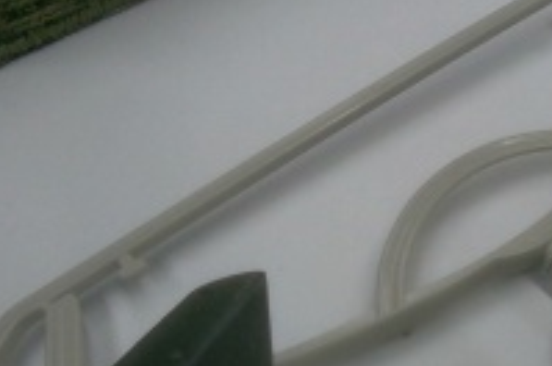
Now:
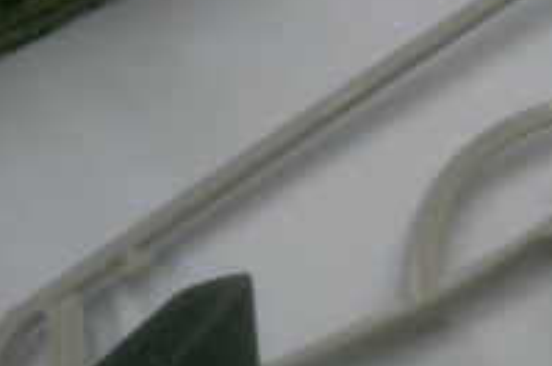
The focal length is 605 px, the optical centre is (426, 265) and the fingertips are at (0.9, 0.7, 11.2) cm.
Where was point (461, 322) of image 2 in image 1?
[426, 334]
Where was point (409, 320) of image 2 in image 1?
[379, 329]
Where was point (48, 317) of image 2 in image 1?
[47, 315]
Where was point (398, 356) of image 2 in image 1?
[367, 362]
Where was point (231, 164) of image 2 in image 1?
[221, 180]
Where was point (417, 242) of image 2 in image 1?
[388, 259]
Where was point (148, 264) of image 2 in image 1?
[141, 270]
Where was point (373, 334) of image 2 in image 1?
[345, 341]
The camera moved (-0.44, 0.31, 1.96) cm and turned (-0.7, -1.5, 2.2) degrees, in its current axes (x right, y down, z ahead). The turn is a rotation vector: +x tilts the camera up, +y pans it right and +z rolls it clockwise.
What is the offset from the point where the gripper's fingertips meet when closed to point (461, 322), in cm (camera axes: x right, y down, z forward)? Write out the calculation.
Same point in image 1: (426, 334)
Lens distortion: small, but the shift is too small to rely on once the turn is undone
Depth by eye ≈ 18.3 cm
Right of the camera = (x − centre x) × depth ÷ focal length = (461 − 426) × 18.3 ÷ 605 = 1.1 cm
Down from the camera = (y − centre y) × depth ÷ focal length = (322 − 265) × 18.3 ÷ 605 = 1.7 cm
Offset = (right, down, depth) − fingertips = (1.1, 1.7, 18.3) − (0.9, 0.7, 11.2) = (0.2, 1.0, 7.1) cm
Between the fingers? no
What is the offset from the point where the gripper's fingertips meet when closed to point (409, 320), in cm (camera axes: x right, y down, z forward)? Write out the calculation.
Same point in image 1: (379, 329)
Lens distortion: small, but the shift is too small to rely on once the turn is undone
Depth by eye ≈ 17.8 cm
Right of the camera = (x − centre x) × depth ÷ focal length = (409 − 426) × 17.8 ÷ 605 = -0.5 cm
Down from the camera = (y − centre y) × depth ÷ focal length = (320 − 265) × 17.8 ÷ 605 = 1.6 cm
Offset = (right, down, depth) − fingertips = (-0.5, 1.6, 17.8) − (0.9, 0.7, 11.2) = (-1.4, 0.9, 6.6) cm
Between the fingers? no
